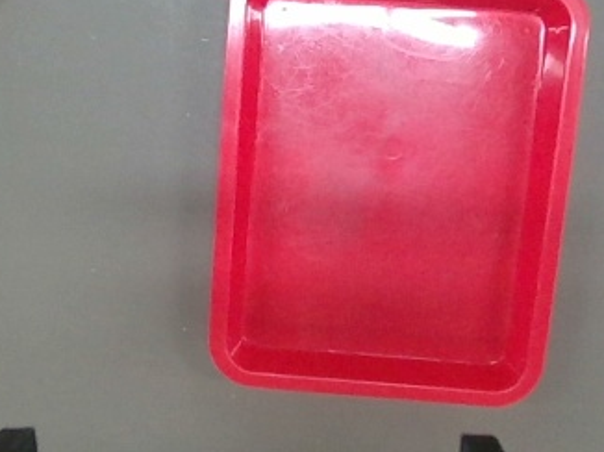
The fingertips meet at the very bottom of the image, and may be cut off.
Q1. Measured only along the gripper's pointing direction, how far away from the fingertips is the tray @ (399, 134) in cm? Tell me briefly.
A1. 40.6 cm or so.

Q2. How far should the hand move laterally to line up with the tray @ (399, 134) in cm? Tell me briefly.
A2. About 9.0 cm to the right.

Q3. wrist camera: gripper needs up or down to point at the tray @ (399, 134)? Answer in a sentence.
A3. That's a move up.

